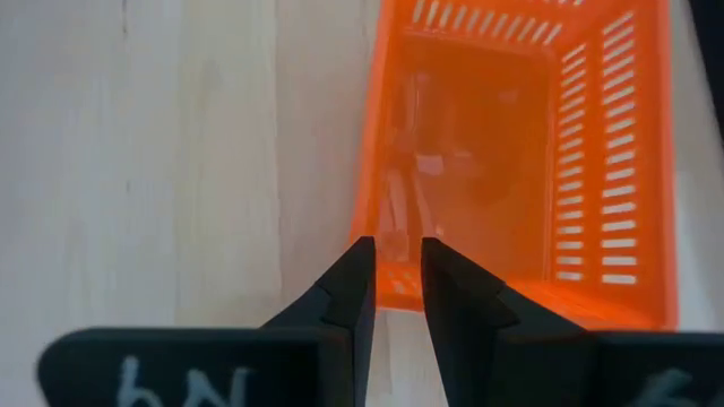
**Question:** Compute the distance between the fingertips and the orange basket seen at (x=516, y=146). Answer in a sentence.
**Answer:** The distance separating the orange basket seen at (x=516, y=146) from the fingertips is 11.9 centimetres.

